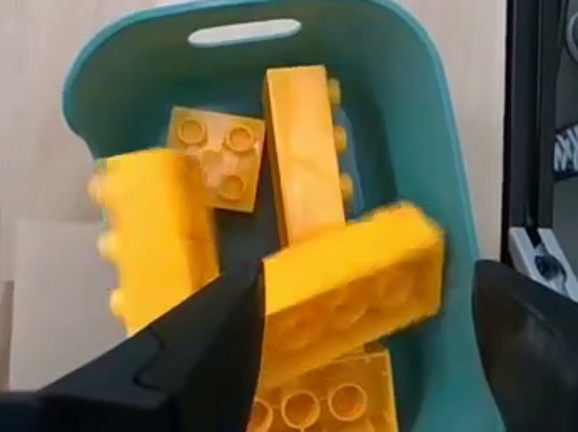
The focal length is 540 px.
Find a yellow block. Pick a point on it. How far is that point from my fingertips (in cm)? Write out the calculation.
Where the fingertips would meet: pixel (374, 287), depth ≈ 11.0 cm
Yellow block: pixel (159, 244), depth ≈ 15.0 cm
Ahead = object depth - fingertip depth = 15.0 - 11.0 = 4.0 cm
Right of the fingertips ≈ -5.6 cm
Down from the fingertips ≈ -0.5 cm
Distance = √(ahead² + right² + down²) = √(4.0² + (-5.6)² + (-0.5)²) = 6.9 cm
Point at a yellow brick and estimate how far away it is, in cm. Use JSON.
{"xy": [351, 281], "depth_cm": 15.4}
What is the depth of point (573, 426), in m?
0.071
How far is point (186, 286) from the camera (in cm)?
15.1
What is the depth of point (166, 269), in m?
0.150
